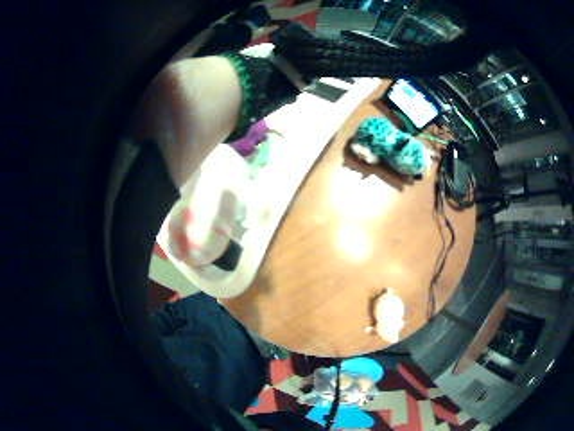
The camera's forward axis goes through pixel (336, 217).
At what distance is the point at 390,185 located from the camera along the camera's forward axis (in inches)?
10.79

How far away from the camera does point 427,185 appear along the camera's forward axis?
0.283 meters

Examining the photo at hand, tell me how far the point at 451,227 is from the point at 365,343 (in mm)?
323

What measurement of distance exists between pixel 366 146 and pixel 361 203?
10.3 centimetres

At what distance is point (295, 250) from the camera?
25.0 cm

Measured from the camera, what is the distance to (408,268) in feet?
0.868

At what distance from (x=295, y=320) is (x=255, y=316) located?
0.284ft

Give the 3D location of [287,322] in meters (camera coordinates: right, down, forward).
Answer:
(-0.098, 0.211, 0.236)

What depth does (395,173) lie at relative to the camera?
0.911 feet

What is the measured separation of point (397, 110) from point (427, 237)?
0.964 feet

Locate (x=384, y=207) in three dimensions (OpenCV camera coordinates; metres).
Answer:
(0.092, -0.019, 0.270)

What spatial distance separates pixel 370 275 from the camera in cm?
25.8

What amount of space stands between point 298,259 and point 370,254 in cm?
13.0

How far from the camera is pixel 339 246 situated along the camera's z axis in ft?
0.845

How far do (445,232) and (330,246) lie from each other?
0.264 meters

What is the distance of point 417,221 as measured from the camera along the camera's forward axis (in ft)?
0.899

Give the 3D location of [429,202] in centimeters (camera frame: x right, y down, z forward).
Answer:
(20.5, -3.4, 28.0)

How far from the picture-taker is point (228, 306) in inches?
8.74
